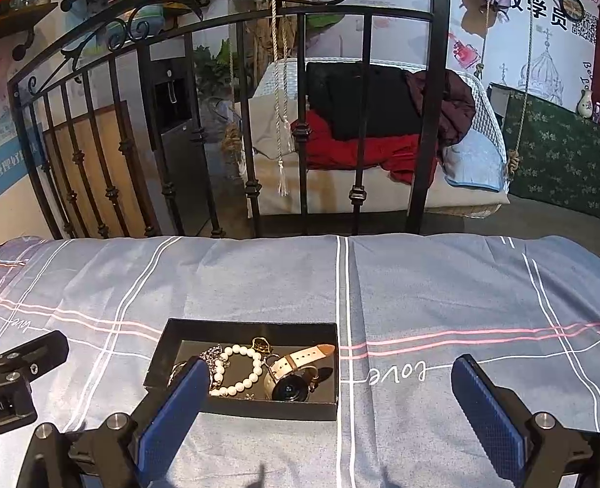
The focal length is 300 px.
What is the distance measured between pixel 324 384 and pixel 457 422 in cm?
14.3

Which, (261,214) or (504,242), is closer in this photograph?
(504,242)

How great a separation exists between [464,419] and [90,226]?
1.084 meters

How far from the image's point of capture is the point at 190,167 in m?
1.278

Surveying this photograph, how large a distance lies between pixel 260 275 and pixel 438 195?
2.707ft

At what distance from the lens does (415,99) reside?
106.5 cm

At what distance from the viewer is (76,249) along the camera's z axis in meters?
0.515

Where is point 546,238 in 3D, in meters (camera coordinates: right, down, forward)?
(0.472, -0.023, 0.438)

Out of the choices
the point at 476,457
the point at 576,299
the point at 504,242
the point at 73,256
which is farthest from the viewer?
the point at 73,256

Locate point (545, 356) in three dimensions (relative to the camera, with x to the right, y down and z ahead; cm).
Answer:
(30.0, 13.2, 25.7)

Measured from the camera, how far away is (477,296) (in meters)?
0.349

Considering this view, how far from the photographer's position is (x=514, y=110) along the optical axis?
4.503 ft

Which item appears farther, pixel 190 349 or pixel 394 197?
pixel 394 197

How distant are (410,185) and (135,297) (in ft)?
3.075

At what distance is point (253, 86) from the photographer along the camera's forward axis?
1677mm

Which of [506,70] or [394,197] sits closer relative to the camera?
[394,197]

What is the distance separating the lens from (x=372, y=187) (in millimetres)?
1051

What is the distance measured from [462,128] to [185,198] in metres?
1.238

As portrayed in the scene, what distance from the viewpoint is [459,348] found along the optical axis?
286mm

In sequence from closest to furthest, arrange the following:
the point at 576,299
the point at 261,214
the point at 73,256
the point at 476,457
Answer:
the point at 476,457 < the point at 576,299 < the point at 73,256 < the point at 261,214

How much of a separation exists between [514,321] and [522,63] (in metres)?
2.275

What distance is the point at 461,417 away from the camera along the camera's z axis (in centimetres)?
22.3

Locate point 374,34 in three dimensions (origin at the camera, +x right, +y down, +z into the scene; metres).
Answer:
(0.469, -1.474, 1.671)
